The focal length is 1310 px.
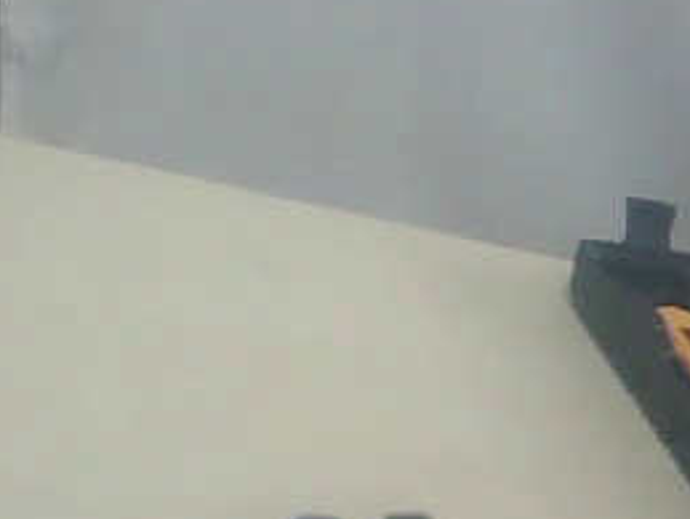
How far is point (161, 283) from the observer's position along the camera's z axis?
51.7 centimetres

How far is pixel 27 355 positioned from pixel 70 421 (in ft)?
0.130

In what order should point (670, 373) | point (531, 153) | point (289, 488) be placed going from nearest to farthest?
1. point (289, 488)
2. point (670, 373)
3. point (531, 153)

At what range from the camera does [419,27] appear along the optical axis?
67.5 centimetres

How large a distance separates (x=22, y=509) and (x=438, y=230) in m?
0.346

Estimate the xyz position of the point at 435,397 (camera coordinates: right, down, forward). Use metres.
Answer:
(0.034, 0.052, 0.492)

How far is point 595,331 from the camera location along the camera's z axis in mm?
565

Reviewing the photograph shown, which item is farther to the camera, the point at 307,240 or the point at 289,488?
the point at 307,240

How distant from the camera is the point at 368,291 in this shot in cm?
55.6

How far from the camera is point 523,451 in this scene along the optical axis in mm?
472

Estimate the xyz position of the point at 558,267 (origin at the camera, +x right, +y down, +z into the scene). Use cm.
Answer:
(10.3, 0.4, 63.0)

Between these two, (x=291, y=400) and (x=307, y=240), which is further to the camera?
(x=307, y=240)

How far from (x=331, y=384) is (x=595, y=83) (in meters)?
0.276

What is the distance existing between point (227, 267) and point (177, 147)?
18.9 cm

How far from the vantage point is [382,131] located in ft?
2.291

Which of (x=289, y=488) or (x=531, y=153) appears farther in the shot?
(x=531, y=153)

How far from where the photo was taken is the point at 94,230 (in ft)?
1.777

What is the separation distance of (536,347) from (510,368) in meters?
0.028

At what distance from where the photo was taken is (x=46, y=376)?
1.448 ft

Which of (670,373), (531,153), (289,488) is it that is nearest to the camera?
(289,488)

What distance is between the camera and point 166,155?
0.718m

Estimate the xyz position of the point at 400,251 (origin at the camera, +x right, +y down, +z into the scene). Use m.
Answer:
(0.026, -0.004, 0.599)

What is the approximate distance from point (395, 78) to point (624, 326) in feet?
0.677
